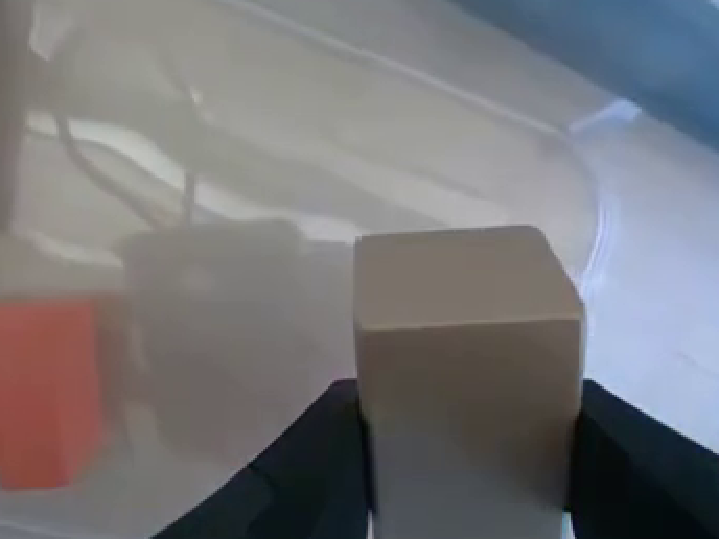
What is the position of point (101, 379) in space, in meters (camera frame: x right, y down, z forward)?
(-0.054, 0.023, 0.143)

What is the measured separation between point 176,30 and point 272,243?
4.8 cm

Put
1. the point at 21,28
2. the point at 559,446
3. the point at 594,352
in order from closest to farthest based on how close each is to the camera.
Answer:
the point at 559,446 → the point at 21,28 → the point at 594,352

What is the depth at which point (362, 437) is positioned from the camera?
0.089 m

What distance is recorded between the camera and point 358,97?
0.498ft

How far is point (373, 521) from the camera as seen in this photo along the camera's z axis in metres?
0.097

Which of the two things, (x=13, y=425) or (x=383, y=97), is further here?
(x=383, y=97)

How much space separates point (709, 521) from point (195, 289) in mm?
111

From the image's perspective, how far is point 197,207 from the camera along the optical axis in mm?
146

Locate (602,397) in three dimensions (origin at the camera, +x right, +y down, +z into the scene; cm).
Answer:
(3.5, 1.9, 9.5)

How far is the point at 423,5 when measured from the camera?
0.505 ft

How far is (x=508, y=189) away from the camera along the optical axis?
6.20 inches

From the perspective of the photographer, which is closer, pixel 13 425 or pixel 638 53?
pixel 13 425

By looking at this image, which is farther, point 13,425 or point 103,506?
point 103,506

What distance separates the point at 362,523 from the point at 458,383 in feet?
0.078

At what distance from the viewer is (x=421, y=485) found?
0.094 metres

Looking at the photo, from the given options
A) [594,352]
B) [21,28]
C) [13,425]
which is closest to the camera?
[13,425]

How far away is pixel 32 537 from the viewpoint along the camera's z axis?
14.2 cm

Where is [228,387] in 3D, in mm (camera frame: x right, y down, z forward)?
(-28, 26, 148)

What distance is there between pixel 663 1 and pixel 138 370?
0.136 m

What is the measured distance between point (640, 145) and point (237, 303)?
0.337ft

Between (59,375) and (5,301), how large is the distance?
3.4cm

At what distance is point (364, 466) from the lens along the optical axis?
90 mm
